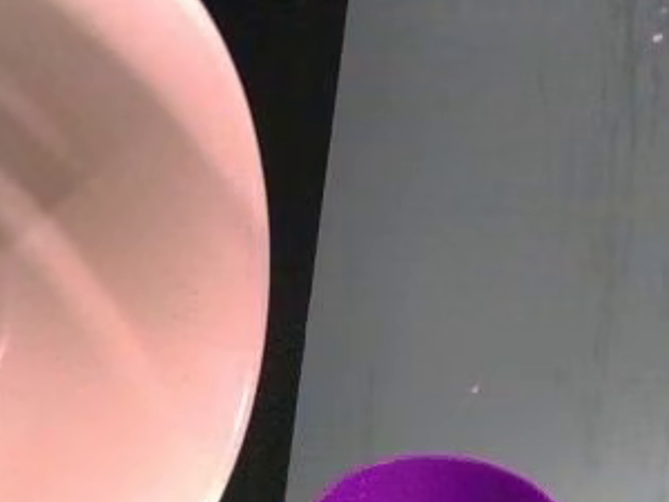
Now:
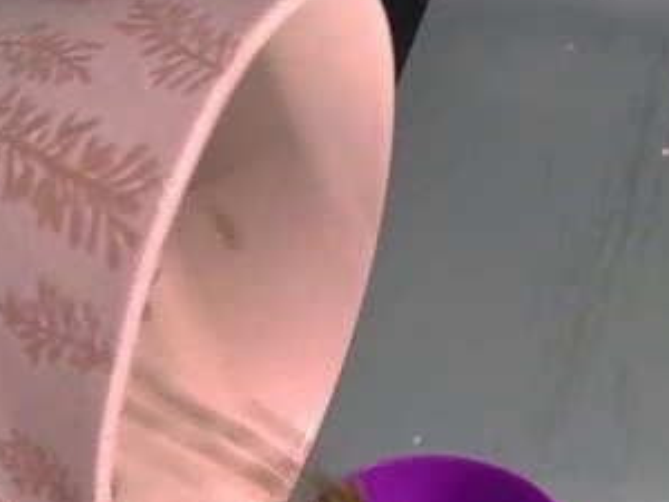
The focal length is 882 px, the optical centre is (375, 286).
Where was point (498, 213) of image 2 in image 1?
[501, 145]
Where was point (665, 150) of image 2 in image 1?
[656, 36]
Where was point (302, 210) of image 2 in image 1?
[177, 180]
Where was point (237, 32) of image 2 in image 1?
out of view
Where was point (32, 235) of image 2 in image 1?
out of view
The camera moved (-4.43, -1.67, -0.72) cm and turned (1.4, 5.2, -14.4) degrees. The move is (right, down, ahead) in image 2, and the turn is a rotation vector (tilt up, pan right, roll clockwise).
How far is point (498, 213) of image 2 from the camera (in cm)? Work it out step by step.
In image 1: (501, 145)
Lens distortion: small
Without the rotation = (501, 145) rotated by (-1.4, -5.2, 14.4) degrees = (449, 193)
Parallax in x = 449 − 498 = -49 px
Pixels from centre = 449 − 375 = 74 px
Depth = (focal length × move right − pixels from centre × move ahead) / parallax = (882 × (-4.43) − 74 × (-0.72)) / (-49) = (-3907.26 − (-53.28)) / (-49) = -3853.98 / (-49) = 78.7 cm
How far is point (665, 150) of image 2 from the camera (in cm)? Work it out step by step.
In image 1: (656, 36)
Lens distortion: small
Without the rotation = (656, 36) rotated by (-1.4, -5.2, 14.4) degrees = (618, 130)
Parallax in x = 618 − 665 = -47 px
Pixels from centre = 618 − 375 = 243 px
Depth = (focal length × move right − pixels from centre × move ahead) / parallax = (882 × (-4.43) − 243 × (-0.72)) / (-47) = (-3907.26 − (-174.96)) / (-47) = -3732.3 / (-47) = 79.4 cm
